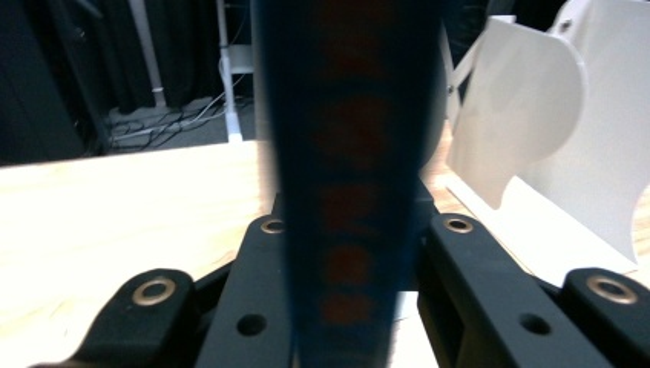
From this vantage point, how far off is pixel x=485, y=123 in millimetres?

278

Along the viewing direction, how far away is pixel x=45, y=347 in millimetres?

184

Give me the direct distance from pixel x=163, y=85 to pixel x=85, y=77. (Unit: millimetres)

582

In this picture, how far from the camera is pixel x=85, y=77 in millimetres?

1203

Which is the more faraway one, pixel x=163, y=85 or pixel x=561, y=45?

pixel x=163, y=85

Which object, pixel x=482, y=216 or pixel x=26, y=336, has more distance to the camera?

pixel x=482, y=216

